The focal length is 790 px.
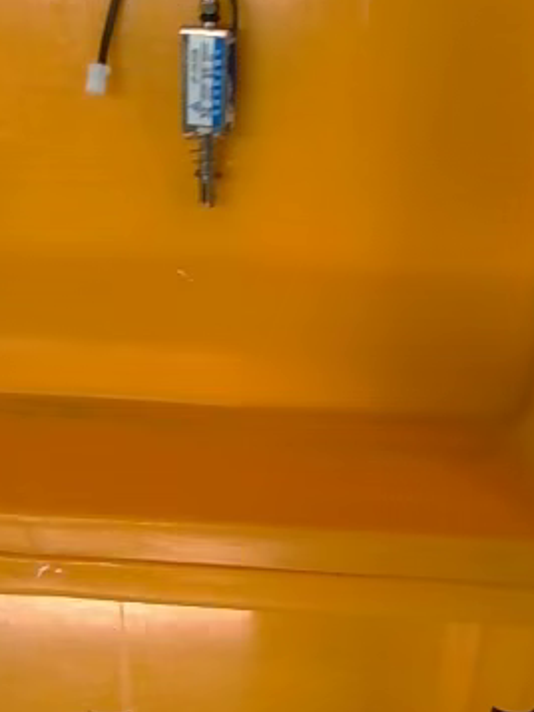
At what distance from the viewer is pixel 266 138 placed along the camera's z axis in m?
0.246

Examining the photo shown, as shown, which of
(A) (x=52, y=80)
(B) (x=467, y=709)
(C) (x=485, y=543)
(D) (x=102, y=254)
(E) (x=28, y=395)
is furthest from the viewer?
(B) (x=467, y=709)

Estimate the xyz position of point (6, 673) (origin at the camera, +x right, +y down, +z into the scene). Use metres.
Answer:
(-0.113, 0.138, 0.343)

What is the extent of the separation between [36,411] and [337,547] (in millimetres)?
125

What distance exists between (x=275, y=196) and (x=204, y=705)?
224 mm

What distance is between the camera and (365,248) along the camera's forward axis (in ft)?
0.841

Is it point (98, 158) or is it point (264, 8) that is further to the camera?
point (98, 158)

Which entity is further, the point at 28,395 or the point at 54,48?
the point at 28,395

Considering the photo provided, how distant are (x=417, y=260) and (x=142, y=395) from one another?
0.108 m

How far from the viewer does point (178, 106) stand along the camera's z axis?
0.801 feet

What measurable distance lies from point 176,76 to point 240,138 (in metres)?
0.026

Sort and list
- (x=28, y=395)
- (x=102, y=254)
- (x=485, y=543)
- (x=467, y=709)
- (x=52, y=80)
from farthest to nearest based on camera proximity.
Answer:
(x=467, y=709) → (x=28, y=395) → (x=102, y=254) → (x=52, y=80) → (x=485, y=543)

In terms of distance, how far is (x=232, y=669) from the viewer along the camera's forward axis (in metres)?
0.332

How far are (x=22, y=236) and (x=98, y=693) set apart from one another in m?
0.202

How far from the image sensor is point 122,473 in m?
0.251

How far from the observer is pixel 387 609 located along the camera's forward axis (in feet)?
0.763

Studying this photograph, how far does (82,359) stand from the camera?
0.281m

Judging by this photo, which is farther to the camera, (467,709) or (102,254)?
(467,709)

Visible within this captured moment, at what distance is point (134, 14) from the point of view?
0.235m

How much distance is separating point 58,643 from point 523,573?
0.673 ft

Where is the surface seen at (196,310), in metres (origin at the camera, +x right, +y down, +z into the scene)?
(-0.024, -0.015, 0.270)

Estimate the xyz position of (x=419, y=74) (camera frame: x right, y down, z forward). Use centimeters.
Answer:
(4.6, -8.4, 23.4)

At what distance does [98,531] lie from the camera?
0.758 feet
